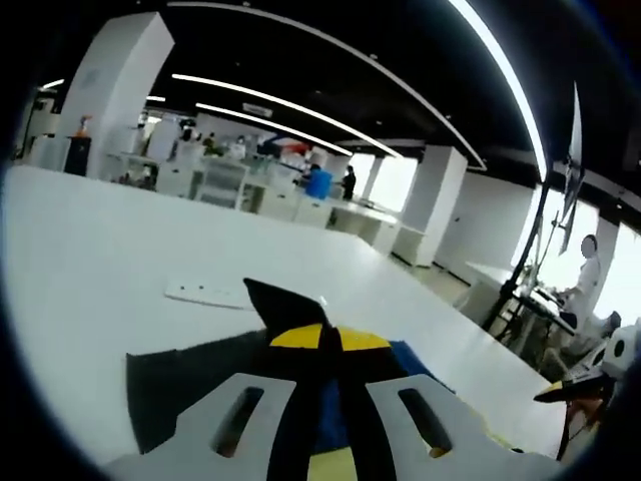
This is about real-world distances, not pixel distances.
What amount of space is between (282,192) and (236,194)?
0.475m

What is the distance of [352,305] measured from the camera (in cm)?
43.1

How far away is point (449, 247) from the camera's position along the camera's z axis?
444.1cm

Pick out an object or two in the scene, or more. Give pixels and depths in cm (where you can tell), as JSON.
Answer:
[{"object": "white power strip", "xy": [205, 293], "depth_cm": 29.5}, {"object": "table", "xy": [90, 261]}]

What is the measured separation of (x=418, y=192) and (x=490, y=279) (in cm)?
297.9

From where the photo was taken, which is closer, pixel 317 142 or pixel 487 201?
pixel 487 201

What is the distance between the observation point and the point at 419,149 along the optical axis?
15.677 feet

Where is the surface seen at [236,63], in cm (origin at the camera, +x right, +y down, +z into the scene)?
(-163.7, -306.4, 257.2)

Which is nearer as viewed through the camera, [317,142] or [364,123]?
[364,123]

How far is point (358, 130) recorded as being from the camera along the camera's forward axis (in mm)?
5172

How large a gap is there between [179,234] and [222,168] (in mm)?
1563

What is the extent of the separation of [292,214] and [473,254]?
13.055ft

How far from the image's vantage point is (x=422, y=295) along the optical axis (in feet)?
1.975

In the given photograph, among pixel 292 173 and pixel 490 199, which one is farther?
pixel 490 199

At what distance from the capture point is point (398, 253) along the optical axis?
406.4cm

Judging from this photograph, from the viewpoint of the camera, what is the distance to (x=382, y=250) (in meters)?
3.071

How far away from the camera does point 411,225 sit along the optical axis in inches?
163.20

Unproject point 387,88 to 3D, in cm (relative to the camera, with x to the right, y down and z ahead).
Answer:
(89.6, -227.8, 262.4)
